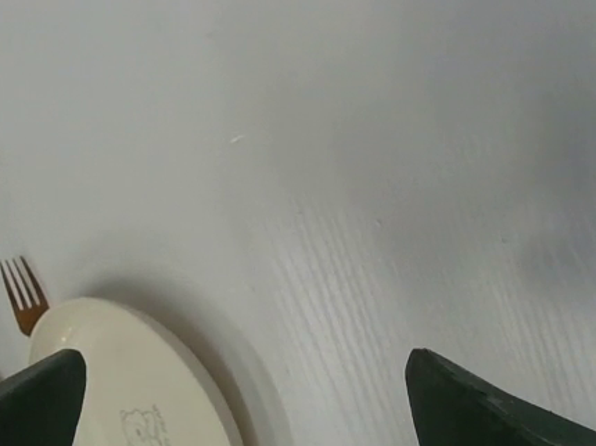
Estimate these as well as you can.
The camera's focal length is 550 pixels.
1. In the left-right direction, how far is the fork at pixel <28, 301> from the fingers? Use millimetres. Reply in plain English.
Measured left/right from the fingertips, the fork at pixel <28, 301> sits 163mm left.
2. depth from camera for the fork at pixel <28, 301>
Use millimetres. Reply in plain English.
From the viewpoint of this photo, the fork at pixel <28, 301> is 395mm away.
